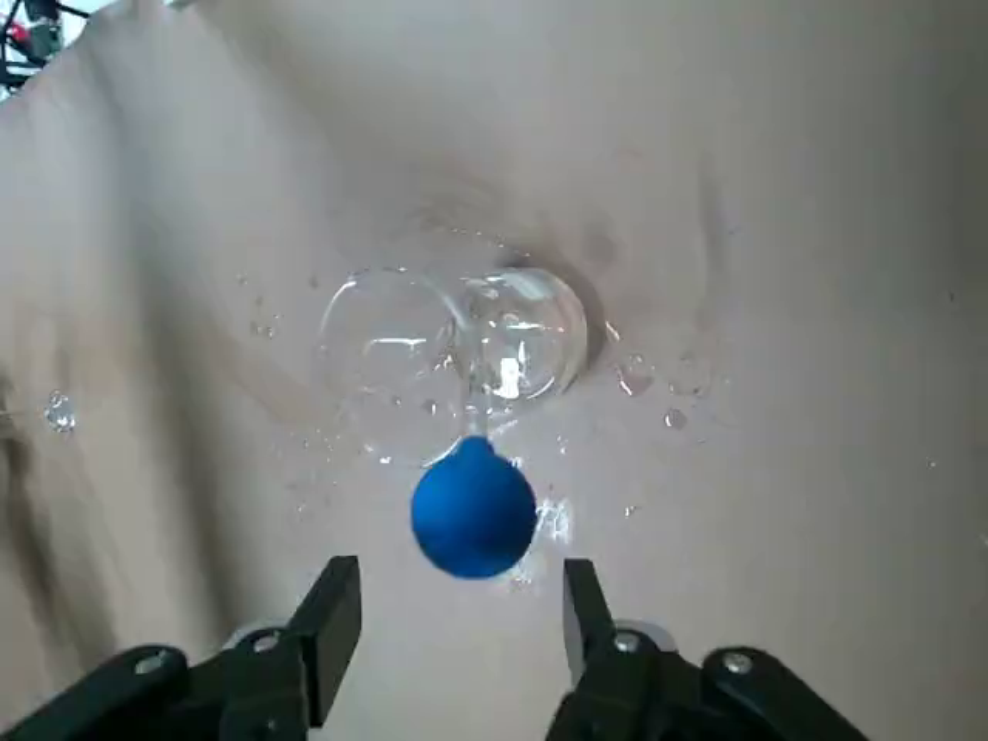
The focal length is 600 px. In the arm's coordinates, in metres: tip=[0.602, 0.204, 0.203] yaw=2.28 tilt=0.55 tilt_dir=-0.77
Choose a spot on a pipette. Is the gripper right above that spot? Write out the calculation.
Pipette: pixel (473, 511)
Where the gripper would land: (465, 581)
Error right in the image ≈ 0.003 m
Error up in the image ≈ 0.019 m
Image right, in the arm's axes = (cos(yaw), sin(yaw)) = (cos(2.28), sin(2.28)) = (-0.651, 0.759)
Image up, in the arm's axes = (-sin(yaw), cos(yaw)) = (-0.759, -0.651)
Move = error right · image right + error up · image up = 0.003 · (-0.651, 0.759) + 0.019 · (-0.759, -0.651) = (-0.016, -0.010) m
New position = tip + move = (0.602, 0.204) + (-0.016, -0.010) = (0.586, 0.194) m
Distance to move = √((-0.016)² + (-0.010)²) = 0.019 m
Lined up (within 0.02 m)? 0.019 < 0.02, so yes
